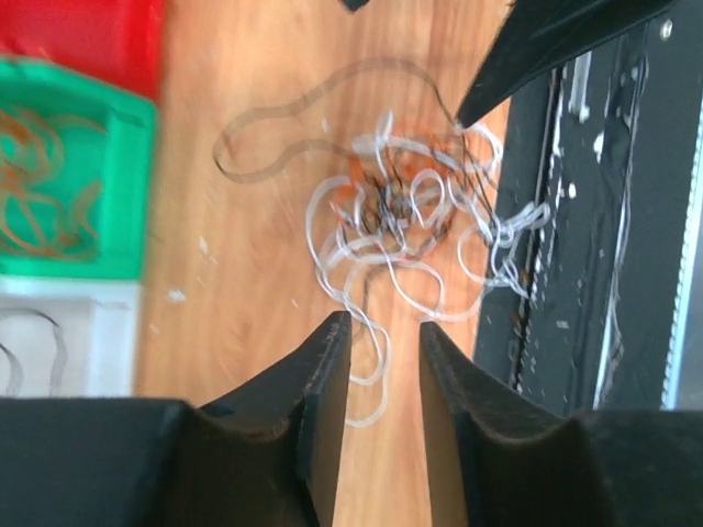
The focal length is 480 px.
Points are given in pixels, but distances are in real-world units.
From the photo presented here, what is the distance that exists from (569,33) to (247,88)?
0.263 metres

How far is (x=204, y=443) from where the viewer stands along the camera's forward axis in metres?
0.041

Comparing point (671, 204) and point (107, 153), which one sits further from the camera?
point (671, 204)

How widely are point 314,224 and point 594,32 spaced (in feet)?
0.782

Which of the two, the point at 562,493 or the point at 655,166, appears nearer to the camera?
the point at 562,493

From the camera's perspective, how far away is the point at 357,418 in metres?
0.355

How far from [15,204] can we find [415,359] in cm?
30.6

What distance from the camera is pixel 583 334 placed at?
357 mm

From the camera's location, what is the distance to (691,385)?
35.5cm

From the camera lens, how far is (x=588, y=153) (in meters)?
0.361

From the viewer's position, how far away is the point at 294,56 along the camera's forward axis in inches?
14.17

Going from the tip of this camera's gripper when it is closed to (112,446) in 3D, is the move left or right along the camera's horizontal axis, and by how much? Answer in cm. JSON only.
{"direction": "left", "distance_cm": 2.7}

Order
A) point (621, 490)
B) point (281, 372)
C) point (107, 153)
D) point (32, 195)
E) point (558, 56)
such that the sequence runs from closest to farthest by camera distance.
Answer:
point (621, 490), point (281, 372), point (558, 56), point (107, 153), point (32, 195)

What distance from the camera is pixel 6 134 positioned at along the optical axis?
34.3 cm

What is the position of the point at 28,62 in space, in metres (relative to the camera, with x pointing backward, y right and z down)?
(-0.278, -0.181, -0.113)

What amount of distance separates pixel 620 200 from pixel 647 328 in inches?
4.08

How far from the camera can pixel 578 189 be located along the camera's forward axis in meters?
0.361

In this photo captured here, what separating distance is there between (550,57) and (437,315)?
0.231 meters

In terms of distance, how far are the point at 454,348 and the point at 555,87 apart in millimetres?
331

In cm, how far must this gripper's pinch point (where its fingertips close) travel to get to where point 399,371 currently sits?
21.8

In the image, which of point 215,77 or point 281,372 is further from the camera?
point 215,77

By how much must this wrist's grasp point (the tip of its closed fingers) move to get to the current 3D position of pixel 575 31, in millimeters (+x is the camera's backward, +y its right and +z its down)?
(0, 62, -96)

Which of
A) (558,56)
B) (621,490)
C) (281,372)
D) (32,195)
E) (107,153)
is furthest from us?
(32,195)

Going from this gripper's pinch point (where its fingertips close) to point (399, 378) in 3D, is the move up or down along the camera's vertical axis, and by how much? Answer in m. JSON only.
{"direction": "down", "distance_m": 0.067}

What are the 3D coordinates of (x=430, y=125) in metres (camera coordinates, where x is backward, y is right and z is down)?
(-0.360, 0.060, -0.105)

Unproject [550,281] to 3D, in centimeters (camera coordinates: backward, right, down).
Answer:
(-36.0, 15.6, 1.4)

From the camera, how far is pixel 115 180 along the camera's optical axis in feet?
1.025
